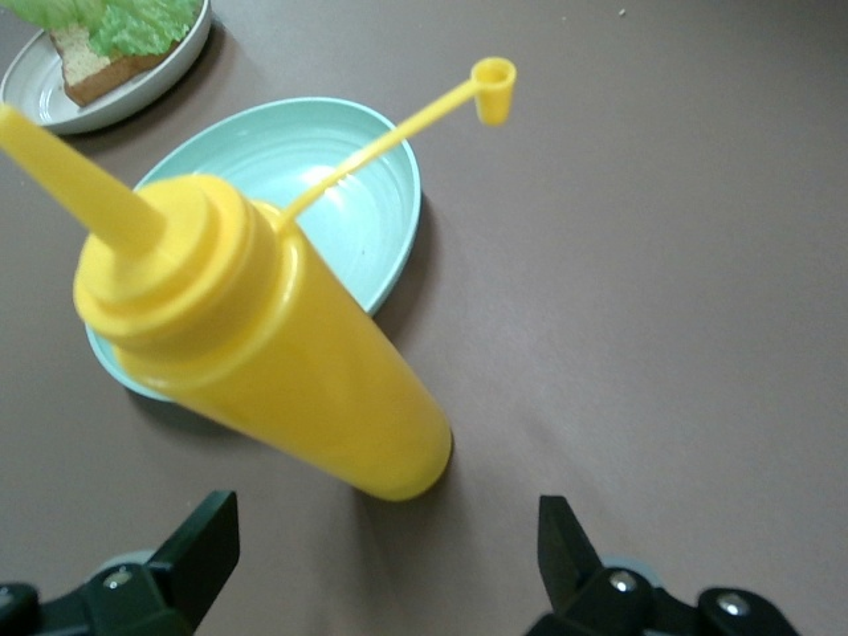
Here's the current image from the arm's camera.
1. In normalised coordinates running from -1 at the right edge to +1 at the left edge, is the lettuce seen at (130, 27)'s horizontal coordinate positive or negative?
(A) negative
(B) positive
B
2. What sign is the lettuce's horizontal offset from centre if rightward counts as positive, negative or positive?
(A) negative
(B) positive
A
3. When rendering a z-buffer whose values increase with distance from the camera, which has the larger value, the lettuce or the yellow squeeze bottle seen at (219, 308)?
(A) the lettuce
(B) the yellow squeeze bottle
A
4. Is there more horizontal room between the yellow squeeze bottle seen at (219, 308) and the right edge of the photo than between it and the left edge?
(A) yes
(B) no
A
